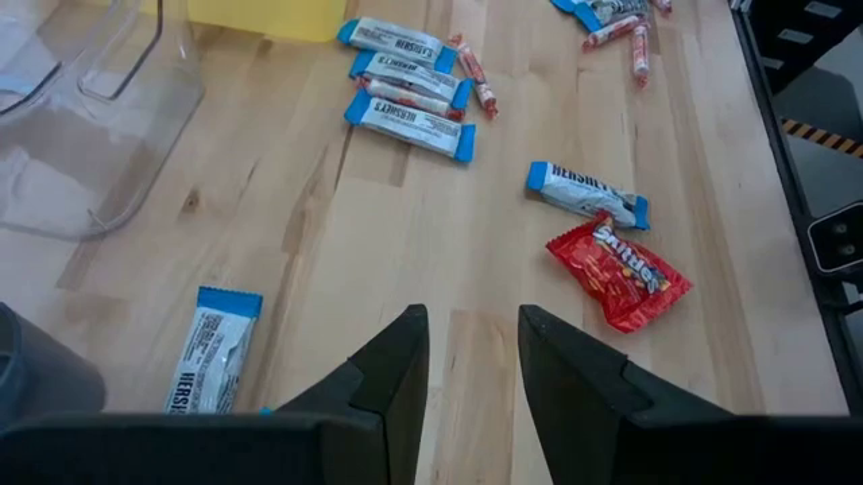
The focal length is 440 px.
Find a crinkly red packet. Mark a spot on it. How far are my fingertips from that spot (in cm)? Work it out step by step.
Where the fingertips would meet: pixel (475, 322), depth ≈ 11.0 cm
Crinkly red packet: pixel (627, 278), depth ≈ 28.4 cm
Forward = object depth − fingertip depth = 28.4 − 11.0 = 17.4 cm
Right of the fingertips ≈ 11.6 cm
Down from the fingertips ≈ 0.2 cm
Total distance = √(forward² + right² + down²) = √(17.4² + 11.6² + 0.2²) = 20.9 cm
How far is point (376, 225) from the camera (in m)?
0.29
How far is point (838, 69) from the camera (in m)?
2.02
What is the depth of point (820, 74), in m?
1.97
